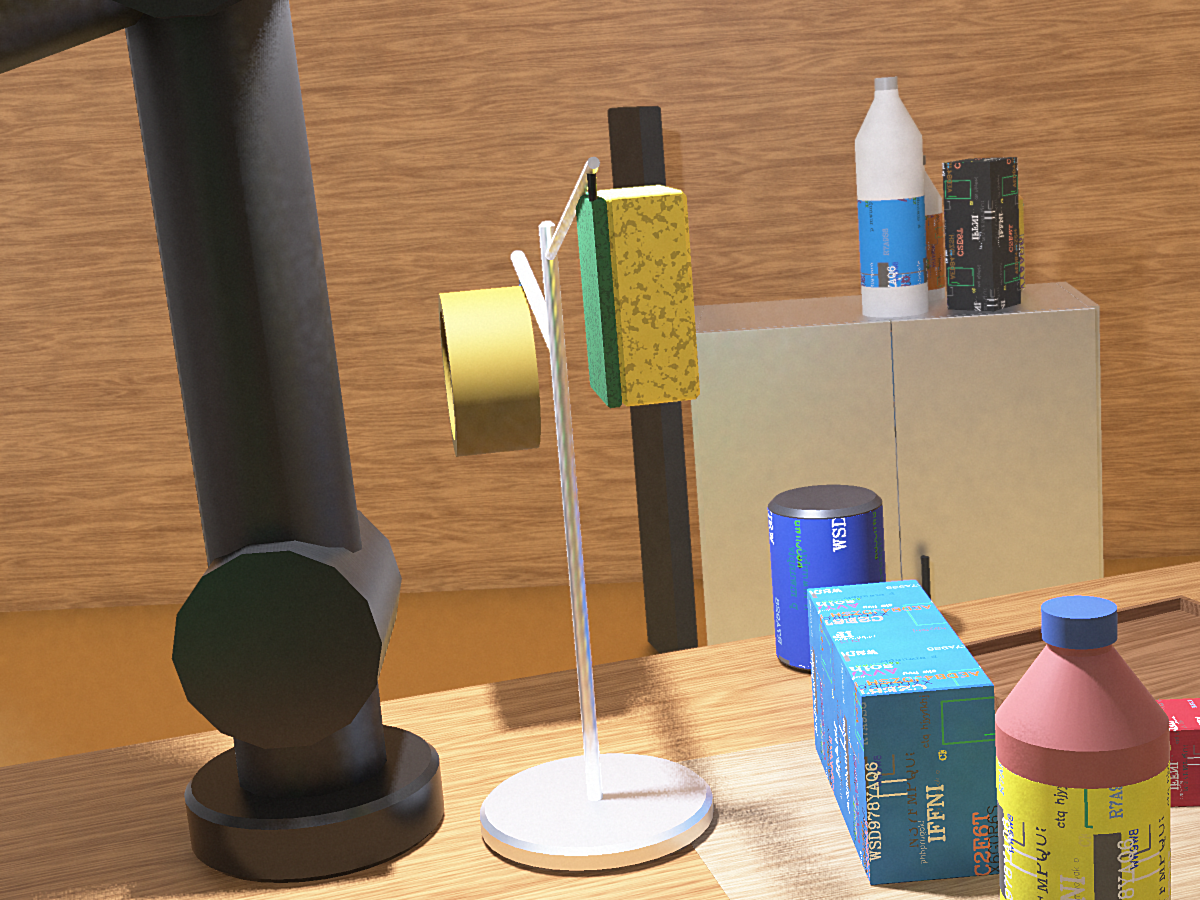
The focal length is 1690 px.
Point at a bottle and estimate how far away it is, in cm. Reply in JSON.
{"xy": [1082, 769], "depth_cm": 67.2}
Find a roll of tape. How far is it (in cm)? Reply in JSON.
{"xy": [490, 370], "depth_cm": 94.1}
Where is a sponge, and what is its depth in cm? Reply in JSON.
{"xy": [638, 296], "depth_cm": 68.4}
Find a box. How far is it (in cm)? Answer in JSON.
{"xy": [904, 732], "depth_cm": 79.2}
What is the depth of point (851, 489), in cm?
111.2
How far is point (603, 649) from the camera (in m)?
3.283
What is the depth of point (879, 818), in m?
0.801
